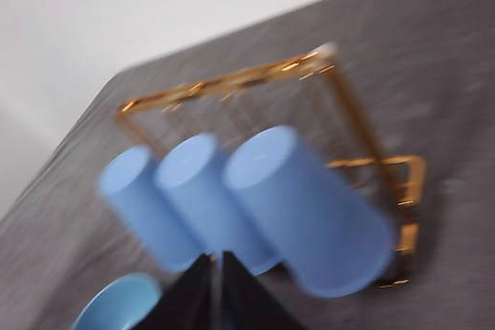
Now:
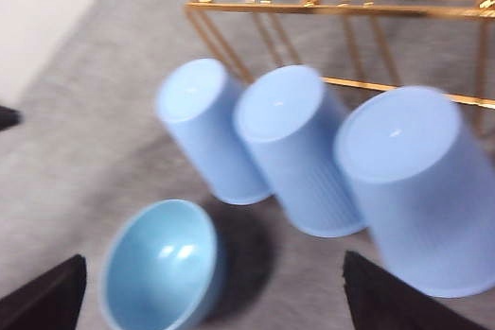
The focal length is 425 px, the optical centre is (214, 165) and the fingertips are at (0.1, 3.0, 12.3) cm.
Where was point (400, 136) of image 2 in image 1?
[263, 157]
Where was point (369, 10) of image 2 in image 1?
[232, 86]
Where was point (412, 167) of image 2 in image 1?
[270, 170]
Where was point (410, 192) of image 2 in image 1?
[272, 187]
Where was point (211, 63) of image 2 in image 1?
[139, 148]
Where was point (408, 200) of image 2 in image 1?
[273, 195]
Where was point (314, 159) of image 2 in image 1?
[220, 195]
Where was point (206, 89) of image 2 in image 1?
[136, 164]
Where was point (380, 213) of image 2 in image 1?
[263, 215]
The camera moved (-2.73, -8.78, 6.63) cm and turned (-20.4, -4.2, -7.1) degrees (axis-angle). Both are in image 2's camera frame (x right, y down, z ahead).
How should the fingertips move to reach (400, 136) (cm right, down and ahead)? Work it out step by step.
Match in image 1: (263, 157)
Lens distortion: small
Corrected for the turn = (263, 157) rotated by (20.4, 4.2, 7.1) degrees = (311, 6)
Shift in y = 6 - 136 = -130 px
Pixels from centre = 6 - 165 = -159 px
Depth = (focal length · move down - pixels from centre · move ahead) / shift = (425 · (-8.78) - (-159) · 6.63) / (-130) = (-3731.5 - (-1054.17)) / (-130) = -2677.33 / (-130) = 20.6 cm
Right of the camera = (x - centre x) · depth / focal length = (400 - 214) · 20.6 / 425 = 9.0 cm
Down from the camera = (y - centre y) · depth / focal length = (136 - 165) · 20.6 / 425 = -1.4 cm
From the fingertips = (right, down, depth) - fingertips = (9.0, -1.4, 20.6) - (0.1, 3.0, 12.3) = (8.9, -4.4, 8.3) cm
Between the fingers? no
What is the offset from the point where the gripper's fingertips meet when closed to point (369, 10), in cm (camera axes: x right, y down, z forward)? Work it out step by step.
Match in image 1: (232, 86)
Lens distortion: small
Corrected for the turn = (232, 86) rotated by (20.4, 4.2, 7.1) degrees = (290, -85)
Shift in y = -85 - 10 = -95 px
Pixels from centre = -85 - 165 = -250 px
Depth = (focal length · move down - pixels from centre · move ahead) / shift = (425 · (-8.78) - (-250) · 6.63) / (-95) = (-3731.5 - (-1657.5)) / (-95) = -2074 / (-95) = 21.8 cm
Right of the camera = (x - centre x) · depth / focal length = (369 - 214) · 21.8 / 425 = 8.0 cm
Down from the camera = (y - centre y) · depth / focal length = (10 - 165) · 21.8 / 425 = -8.0 cm
From the fingertips = (right, down, depth) - fingertips = (8.0, -8.0, 21.8) - (0.1, 3.0, 12.3) = (7.9, -11.0, 9.5) cm
Between the fingers? no
